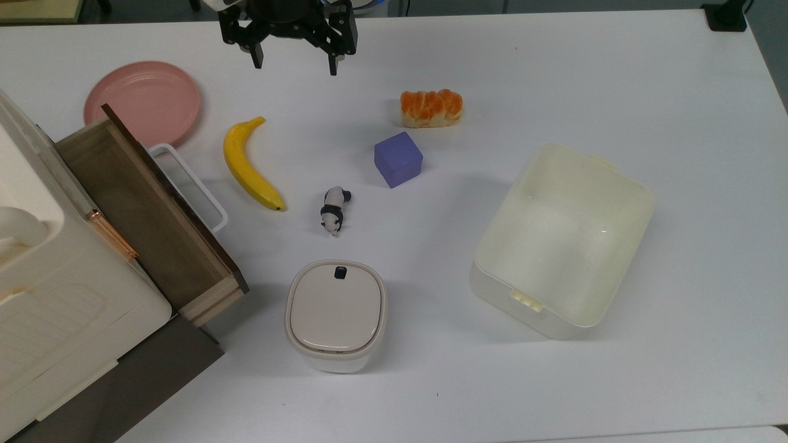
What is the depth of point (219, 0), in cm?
48.4
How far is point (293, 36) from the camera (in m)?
0.617
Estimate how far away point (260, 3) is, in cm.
53.9
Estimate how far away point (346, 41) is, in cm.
61.5
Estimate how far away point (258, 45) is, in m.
0.660
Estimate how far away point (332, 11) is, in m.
0.587
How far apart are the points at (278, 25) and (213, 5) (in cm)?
12.4
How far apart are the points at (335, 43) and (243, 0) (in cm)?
10.9
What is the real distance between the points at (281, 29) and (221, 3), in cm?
12.3
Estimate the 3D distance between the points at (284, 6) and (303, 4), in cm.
2.1
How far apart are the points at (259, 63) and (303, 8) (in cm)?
13.8
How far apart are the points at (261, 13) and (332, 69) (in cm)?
13.0
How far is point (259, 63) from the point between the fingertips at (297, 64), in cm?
4.5
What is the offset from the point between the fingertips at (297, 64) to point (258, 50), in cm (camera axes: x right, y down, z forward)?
-4.3, -1.1, -2.0
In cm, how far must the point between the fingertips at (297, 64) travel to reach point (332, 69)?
4.9
